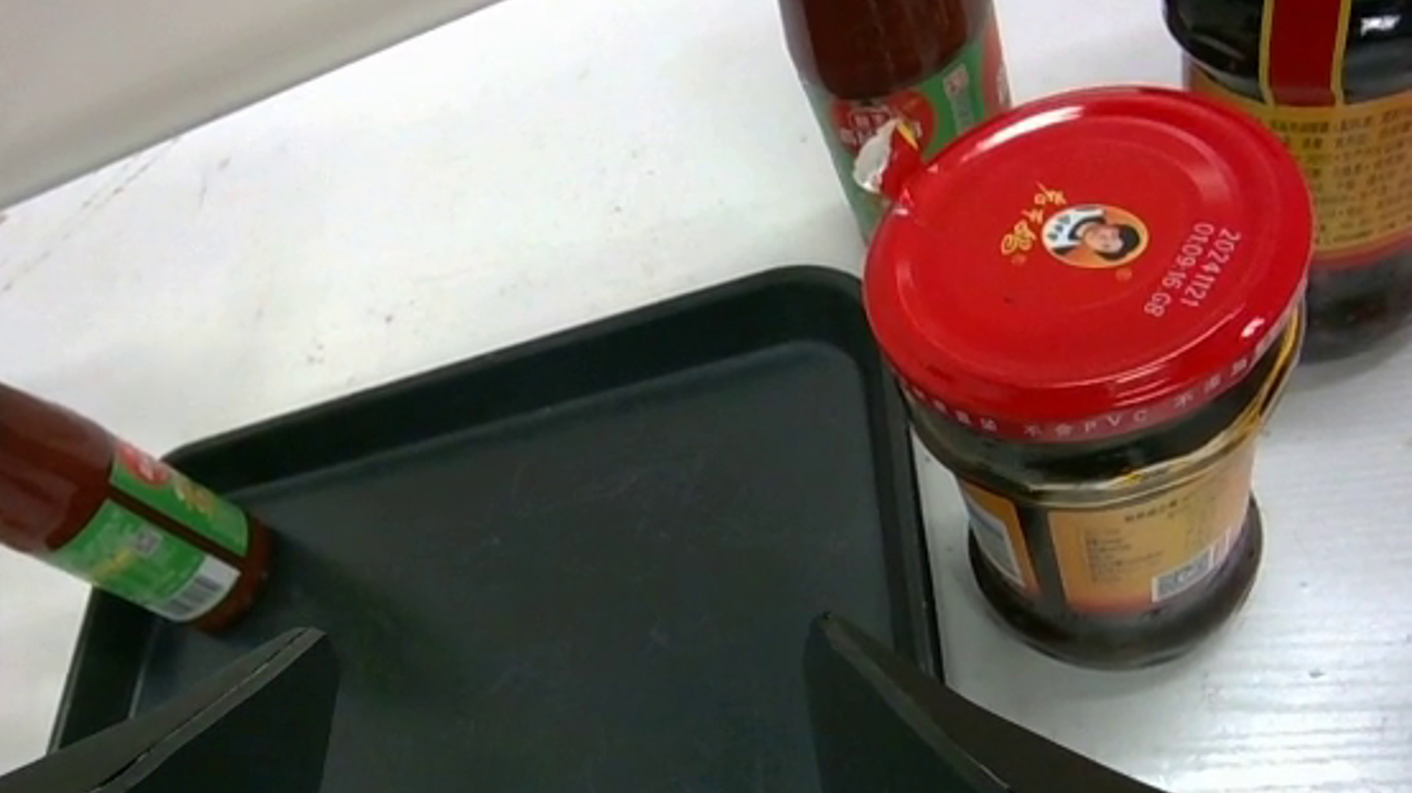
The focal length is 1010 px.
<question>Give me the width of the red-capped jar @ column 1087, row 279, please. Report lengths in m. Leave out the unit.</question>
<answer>0.062</answer>
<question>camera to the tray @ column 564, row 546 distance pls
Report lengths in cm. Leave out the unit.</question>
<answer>34.8</answer>
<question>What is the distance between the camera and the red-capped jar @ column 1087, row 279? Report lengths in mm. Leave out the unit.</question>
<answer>155</answer>
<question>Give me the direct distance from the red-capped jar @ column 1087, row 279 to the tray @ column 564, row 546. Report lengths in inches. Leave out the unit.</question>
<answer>8.6</answer>
